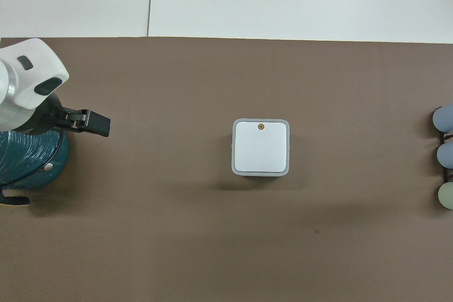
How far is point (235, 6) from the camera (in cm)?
95.7
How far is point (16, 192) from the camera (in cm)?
84.3
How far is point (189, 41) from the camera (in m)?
0.927
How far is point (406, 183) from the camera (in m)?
0.873
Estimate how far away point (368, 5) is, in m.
0.961
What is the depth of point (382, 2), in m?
0.963
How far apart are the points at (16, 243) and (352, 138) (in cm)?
103.6
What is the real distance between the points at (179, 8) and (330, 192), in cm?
76.8
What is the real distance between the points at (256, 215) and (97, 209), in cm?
47.0
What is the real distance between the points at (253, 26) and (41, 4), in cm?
70.9
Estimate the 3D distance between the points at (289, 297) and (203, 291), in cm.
24.6
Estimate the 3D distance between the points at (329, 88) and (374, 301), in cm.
64.5
